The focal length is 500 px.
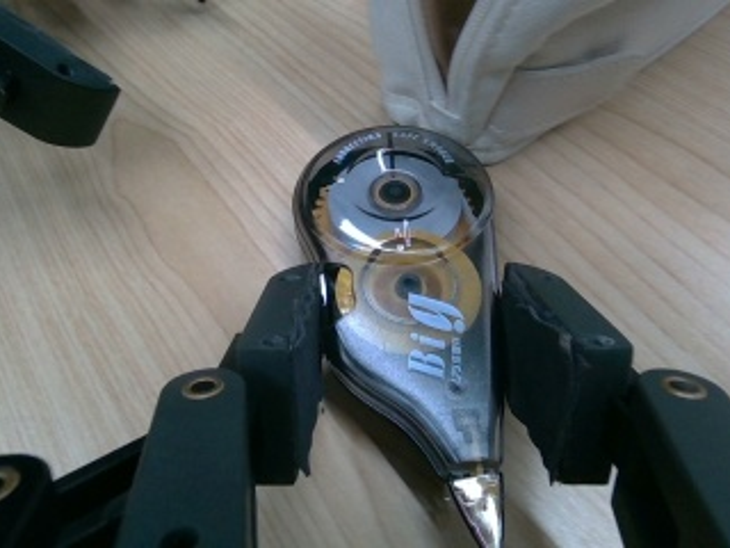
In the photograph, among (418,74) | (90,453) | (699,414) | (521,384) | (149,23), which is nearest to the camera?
(699,414)

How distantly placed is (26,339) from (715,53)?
0.23 meters

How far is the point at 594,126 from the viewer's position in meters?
0.15

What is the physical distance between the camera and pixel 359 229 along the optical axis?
0.10m

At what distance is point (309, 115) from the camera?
15.8 centimetres

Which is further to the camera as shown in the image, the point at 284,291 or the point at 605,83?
the point at 605,83

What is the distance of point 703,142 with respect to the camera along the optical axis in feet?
0.49

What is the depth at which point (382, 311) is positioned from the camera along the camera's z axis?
0.287 ft

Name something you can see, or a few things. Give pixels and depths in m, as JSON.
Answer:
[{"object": "correction tape roller", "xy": [407, 284], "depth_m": 0.090}]

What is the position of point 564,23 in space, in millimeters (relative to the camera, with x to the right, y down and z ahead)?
(38, -48, 94)

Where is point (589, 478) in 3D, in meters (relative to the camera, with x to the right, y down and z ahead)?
(0.033, 0.030, 0.072)

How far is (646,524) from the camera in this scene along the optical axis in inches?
2.40

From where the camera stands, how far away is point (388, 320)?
0.09 meters

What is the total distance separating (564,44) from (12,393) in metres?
0.15

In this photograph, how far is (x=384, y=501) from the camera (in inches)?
3.79

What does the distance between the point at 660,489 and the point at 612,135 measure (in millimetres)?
122

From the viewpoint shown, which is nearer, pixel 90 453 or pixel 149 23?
pixel 90 453
